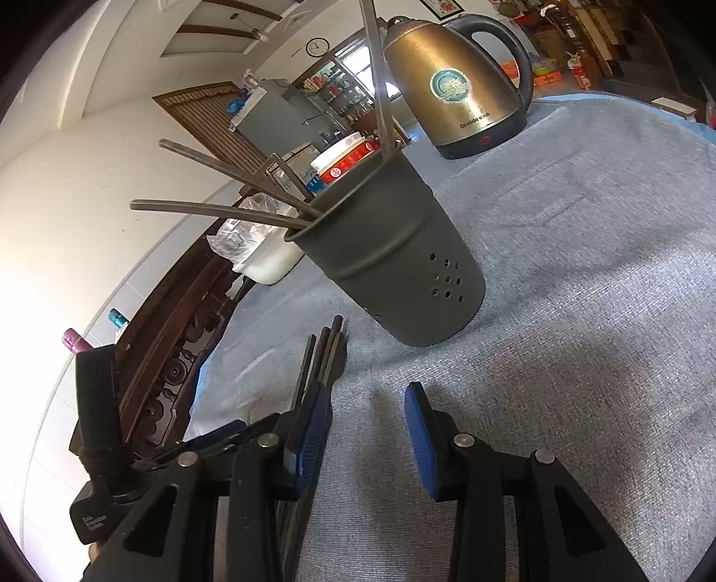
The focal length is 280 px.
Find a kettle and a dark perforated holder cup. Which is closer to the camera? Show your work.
Kettle: at (461, 96), depth ~ 24.0 cm
Dark perforated holder cup: at (384, 241), depth ~ 11.6 cm
Comparison: 11.6 < 24.0
Closer: dark perforated holder cup
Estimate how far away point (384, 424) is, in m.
0.147
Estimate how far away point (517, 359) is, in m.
0.116
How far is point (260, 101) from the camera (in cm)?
204.2
